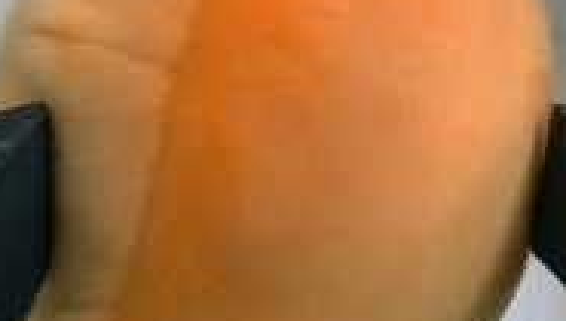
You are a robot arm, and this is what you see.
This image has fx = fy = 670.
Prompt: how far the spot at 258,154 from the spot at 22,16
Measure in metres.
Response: 0.040 m

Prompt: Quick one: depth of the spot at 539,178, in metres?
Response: 0.099 m

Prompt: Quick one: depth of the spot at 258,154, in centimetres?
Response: 7.9 cm

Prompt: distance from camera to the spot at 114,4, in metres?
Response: 0.084 m

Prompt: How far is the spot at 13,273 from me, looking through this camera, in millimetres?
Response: 78 mm

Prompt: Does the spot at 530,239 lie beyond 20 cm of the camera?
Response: nope

